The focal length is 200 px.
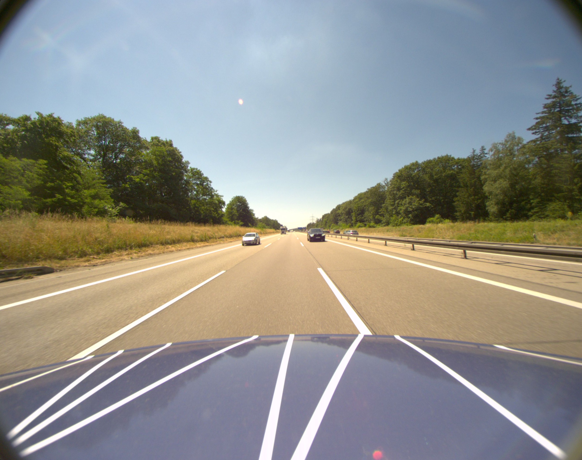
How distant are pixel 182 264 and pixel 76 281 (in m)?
4.00

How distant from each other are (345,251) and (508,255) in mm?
8550

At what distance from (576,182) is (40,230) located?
6838 cm

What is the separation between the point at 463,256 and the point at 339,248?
325 inches

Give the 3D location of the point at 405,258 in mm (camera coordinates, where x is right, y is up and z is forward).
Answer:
(5698, -1326, 10242)

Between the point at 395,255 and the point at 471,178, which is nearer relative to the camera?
the point at 395,255

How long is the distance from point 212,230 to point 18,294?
95.4 feet

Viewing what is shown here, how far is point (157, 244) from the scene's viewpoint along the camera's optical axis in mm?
18796

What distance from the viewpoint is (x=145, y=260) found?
13486 mm

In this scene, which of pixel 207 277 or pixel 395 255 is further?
pixel 395 255

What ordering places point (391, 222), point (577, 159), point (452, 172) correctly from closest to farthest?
point (577, 159) < point (452, 172) < point (391, 222)

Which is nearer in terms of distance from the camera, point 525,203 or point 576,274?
point 576,274

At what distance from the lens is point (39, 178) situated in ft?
63.3

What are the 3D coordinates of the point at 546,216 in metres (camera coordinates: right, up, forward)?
(53.91, 3.30, 43.26)

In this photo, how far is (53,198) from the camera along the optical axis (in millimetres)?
21347

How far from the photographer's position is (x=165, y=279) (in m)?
7.61

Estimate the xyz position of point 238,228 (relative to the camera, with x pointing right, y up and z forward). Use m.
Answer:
(-13.80, 0.85, 52.83)

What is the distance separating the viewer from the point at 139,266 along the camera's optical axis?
11253 mm

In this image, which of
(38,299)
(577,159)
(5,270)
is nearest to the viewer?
(38,299)

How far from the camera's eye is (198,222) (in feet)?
167

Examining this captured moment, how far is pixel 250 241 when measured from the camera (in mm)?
23342

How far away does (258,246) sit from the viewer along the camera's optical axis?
2194 cm

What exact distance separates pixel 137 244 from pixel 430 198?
260 ft
